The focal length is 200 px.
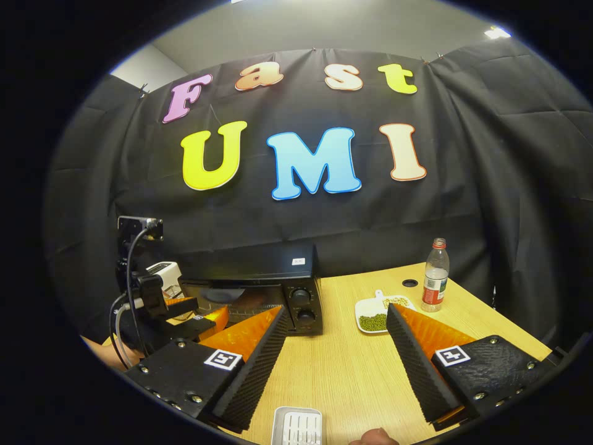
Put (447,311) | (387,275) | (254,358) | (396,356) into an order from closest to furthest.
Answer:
1. (254,358)
2. (396,356)
3. (447,311)
4. (387,275)

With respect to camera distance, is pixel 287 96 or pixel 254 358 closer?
pixel 254 358

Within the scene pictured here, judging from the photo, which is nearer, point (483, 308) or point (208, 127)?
point (483, 308)

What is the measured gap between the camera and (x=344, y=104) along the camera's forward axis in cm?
67.8

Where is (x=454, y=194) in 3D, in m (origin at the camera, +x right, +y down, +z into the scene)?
(0.657, -0.144, 0.633)

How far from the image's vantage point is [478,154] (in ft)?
1.771

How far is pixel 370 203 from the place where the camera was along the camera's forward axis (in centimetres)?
68.6

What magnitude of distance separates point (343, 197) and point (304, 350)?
1.868 ft

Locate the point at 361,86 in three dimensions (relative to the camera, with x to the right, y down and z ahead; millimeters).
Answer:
(256, -711, 667)

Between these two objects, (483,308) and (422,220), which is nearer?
(483,308)

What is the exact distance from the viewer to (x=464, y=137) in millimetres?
597

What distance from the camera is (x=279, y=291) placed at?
0.367 meters

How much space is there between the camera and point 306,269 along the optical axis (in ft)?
1.302

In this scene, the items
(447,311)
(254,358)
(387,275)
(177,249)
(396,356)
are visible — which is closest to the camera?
(254,358)

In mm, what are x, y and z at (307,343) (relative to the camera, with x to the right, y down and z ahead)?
(10, 296, 355)

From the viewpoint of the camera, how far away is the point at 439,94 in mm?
622

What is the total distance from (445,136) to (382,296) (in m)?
0.833

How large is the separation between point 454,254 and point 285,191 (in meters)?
0.765

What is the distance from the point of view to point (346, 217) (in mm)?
699

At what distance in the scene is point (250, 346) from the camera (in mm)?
86

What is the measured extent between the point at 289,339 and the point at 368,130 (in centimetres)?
83.6

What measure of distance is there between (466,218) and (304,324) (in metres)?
0.809

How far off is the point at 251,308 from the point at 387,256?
0.546 m
